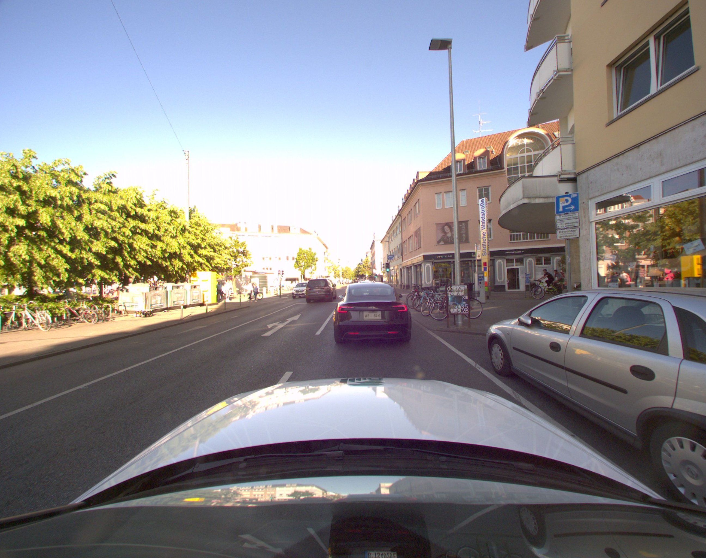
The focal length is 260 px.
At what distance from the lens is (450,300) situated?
26.1ft

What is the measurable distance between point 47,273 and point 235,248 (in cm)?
2315

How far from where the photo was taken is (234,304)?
67.2 ft

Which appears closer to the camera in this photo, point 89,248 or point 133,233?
point 89,248

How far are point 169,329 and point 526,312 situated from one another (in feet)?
38.3

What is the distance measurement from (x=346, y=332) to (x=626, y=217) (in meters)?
8.68

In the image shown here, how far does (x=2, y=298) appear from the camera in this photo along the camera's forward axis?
9992 millimetres

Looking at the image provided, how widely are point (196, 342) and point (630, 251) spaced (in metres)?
12.4

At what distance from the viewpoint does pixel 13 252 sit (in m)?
9.46

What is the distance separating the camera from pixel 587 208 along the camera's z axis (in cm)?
759

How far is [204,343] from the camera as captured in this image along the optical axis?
6.85 meters

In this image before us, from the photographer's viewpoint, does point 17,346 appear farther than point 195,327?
No

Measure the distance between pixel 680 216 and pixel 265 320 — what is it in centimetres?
1827

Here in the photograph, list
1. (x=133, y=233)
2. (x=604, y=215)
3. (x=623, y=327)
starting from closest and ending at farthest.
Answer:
(x=623, y=327) → (x=604, y=215) → (x=133, y=233)

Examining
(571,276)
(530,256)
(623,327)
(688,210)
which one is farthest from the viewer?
(530,256)

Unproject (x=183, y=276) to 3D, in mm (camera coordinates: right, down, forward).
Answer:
(-12132, -31, 18329)

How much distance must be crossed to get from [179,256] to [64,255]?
5.75 metres

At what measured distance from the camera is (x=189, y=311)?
50.7 ft

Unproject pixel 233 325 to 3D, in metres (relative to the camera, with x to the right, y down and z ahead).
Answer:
(-4.68, 1.78, 9.94)

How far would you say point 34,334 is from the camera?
8.95m

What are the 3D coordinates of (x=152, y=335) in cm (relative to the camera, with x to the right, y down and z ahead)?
(-687, 193, 885)

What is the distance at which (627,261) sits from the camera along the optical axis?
24.8 feet

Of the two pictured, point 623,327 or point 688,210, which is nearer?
point 623,327
